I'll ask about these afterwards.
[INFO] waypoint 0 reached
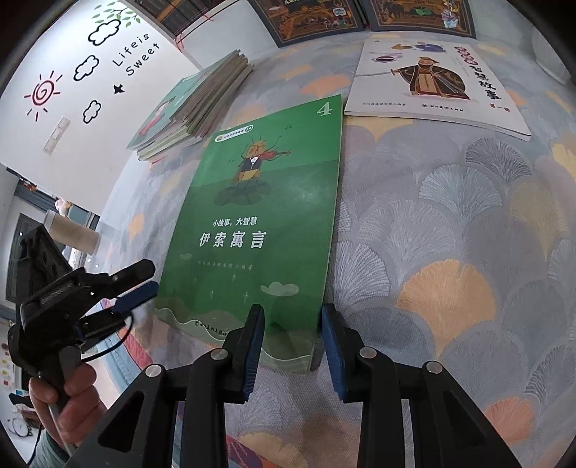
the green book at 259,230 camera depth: 16.0 centimetres
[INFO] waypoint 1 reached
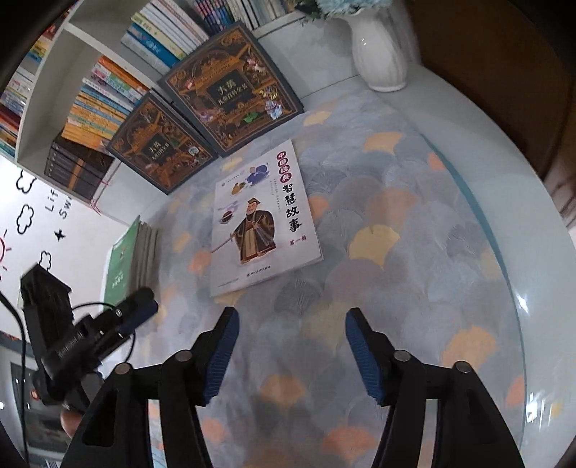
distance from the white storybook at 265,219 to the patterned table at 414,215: 18.8 centimetres
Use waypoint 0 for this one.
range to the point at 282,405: 11.3 centimetres
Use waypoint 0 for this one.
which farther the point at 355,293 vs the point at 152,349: the point at 152,349
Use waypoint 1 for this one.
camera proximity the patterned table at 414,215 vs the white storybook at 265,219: the patterned table
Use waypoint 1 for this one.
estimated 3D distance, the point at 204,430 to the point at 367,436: 23.5 centimetres
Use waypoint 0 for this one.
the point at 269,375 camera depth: 12.3 centimetres
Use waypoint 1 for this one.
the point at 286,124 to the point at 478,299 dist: 40.8 centimetres
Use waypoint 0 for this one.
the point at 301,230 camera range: 14.4 centimetres
